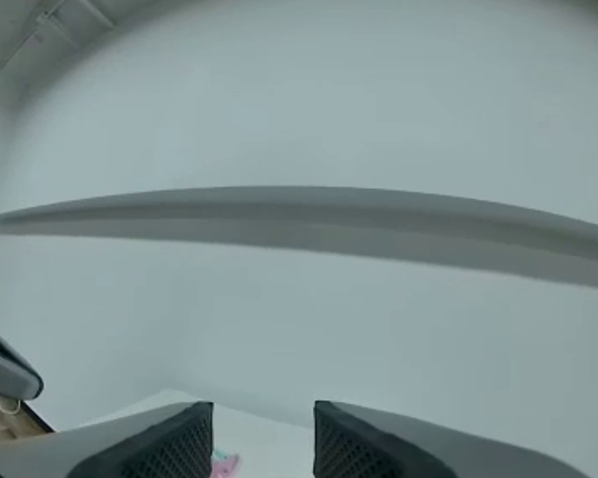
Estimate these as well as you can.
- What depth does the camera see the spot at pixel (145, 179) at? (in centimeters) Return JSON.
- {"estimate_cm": 88.7}
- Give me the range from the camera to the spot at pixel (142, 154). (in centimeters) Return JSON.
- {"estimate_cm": 92.8}
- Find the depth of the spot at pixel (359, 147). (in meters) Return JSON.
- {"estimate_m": 0.747}
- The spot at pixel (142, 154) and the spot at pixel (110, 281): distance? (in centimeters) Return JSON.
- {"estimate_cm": 62.2}
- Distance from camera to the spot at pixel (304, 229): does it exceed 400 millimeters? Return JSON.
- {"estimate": true}
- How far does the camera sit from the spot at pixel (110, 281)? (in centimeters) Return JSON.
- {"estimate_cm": 100.4}
